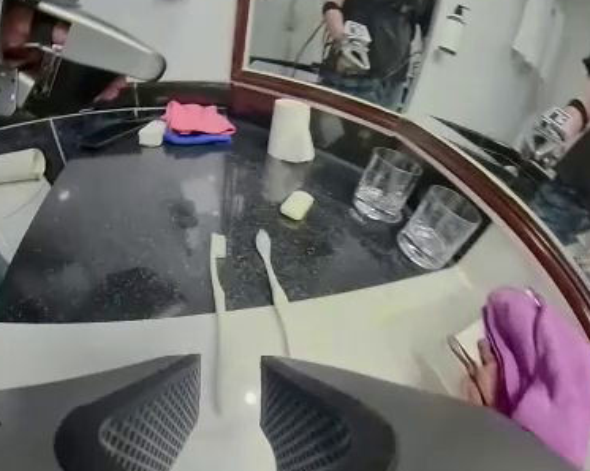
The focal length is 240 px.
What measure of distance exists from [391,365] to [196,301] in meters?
0.199

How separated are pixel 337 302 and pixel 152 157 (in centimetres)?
38.2

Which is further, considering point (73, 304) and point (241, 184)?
point (241, 184)

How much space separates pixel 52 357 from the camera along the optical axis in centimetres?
11.8

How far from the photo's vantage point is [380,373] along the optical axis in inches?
8.27

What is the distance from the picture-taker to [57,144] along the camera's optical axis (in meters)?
0.401

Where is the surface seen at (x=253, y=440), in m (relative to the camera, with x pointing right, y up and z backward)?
(-0.022, -0.151, -0.143)

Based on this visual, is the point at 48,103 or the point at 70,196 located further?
the point at 70,196

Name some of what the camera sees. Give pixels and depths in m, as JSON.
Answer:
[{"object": "toothbrush", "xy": [217, 301], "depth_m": 0.213}]

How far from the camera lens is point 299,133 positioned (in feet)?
1.381

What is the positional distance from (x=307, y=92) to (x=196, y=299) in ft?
1.497

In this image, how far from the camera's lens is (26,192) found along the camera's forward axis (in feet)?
1.109

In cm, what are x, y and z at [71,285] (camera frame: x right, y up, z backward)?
(-21.5, -5.2, -16.6)

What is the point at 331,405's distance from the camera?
66mm

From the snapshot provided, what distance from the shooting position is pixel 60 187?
0.248 metres

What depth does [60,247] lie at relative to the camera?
7.35 inches

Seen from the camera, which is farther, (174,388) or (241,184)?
(241,184)

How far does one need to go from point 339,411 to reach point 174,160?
422mm
